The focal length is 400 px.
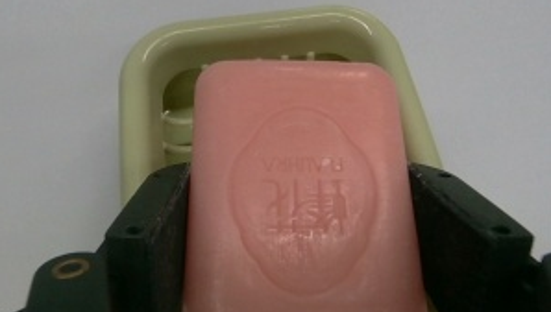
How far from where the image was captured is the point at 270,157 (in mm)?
86

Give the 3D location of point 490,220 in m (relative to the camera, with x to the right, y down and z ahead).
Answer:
(0.038, 0.011, 0.072)

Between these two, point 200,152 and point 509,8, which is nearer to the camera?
point 200,152

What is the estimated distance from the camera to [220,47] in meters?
0.125

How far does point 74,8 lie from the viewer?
161 mm

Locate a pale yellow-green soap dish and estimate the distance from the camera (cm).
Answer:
(141, 67), 11.5 cm

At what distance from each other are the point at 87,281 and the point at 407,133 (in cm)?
7.7

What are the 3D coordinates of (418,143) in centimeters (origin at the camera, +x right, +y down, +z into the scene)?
(3.3, -0.3, 9.5)

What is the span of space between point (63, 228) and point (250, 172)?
0.261 ft

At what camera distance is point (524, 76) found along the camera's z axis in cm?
15.9

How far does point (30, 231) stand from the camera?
0.413ft

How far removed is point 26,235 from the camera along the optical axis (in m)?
0.126

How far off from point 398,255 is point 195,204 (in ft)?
0.143

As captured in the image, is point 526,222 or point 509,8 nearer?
point 526,222

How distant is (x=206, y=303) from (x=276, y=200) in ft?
0.081

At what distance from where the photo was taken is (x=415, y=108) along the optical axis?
0.106 meters

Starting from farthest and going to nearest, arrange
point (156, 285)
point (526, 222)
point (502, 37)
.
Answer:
point (502, 37), point (526, 222), point (156, 285)

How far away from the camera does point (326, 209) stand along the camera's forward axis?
83 millimetres
